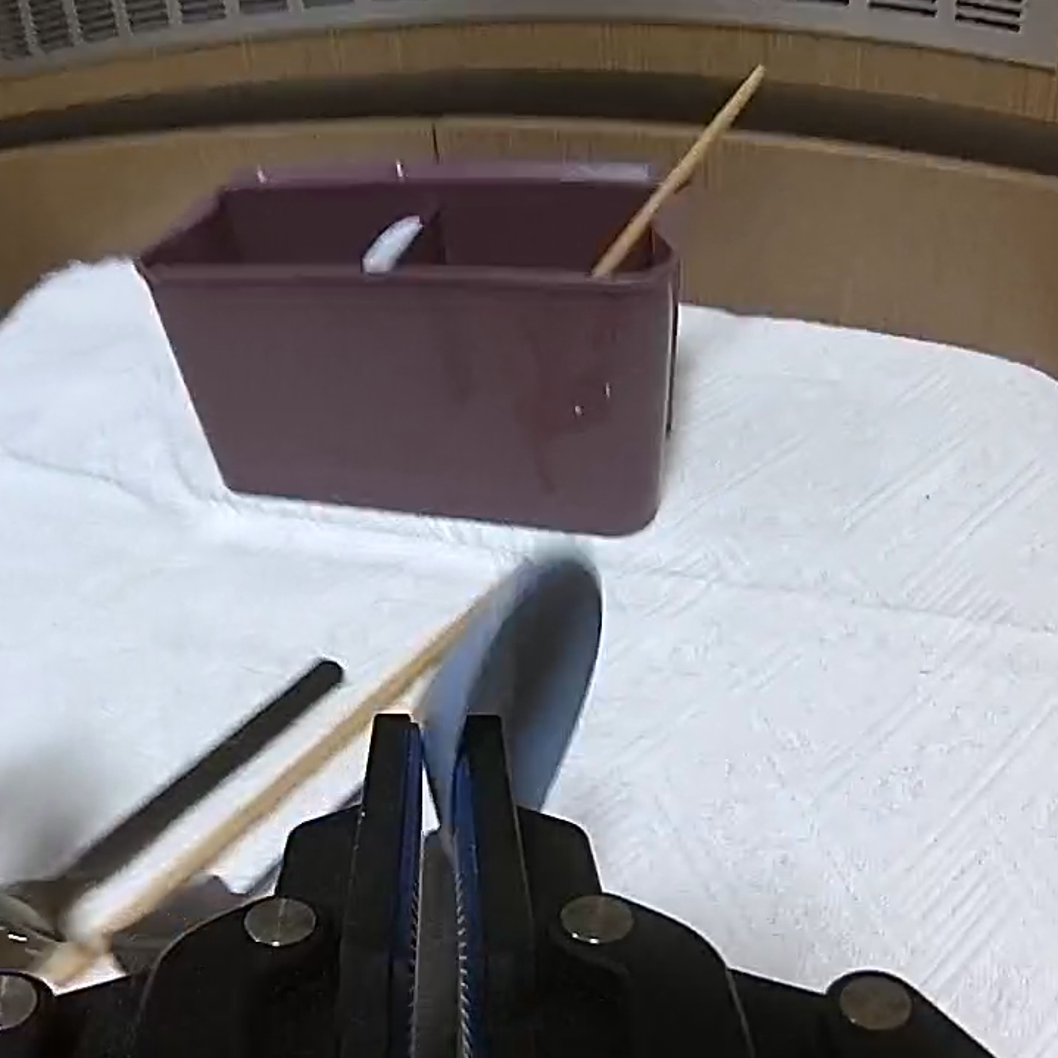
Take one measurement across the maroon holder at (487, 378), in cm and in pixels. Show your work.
Real size ≈ 13.0 cm
Edges: (408, 169), (408, 511)
Apparent size = 511 − 169 = 342 px
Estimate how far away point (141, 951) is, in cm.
21.8
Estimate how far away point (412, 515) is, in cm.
33.9
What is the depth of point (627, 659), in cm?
27.7
